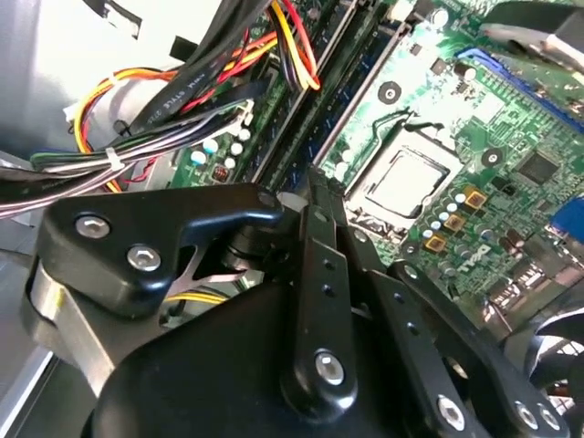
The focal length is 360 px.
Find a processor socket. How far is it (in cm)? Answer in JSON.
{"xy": [412, 168], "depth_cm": 20.1}
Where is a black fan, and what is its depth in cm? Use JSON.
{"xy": [554, 367], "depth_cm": 19.2}
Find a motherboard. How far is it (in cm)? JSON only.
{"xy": [444, 119], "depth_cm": 19.1}
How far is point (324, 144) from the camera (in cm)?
18.0
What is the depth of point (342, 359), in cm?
6.6
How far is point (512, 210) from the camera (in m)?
0.226
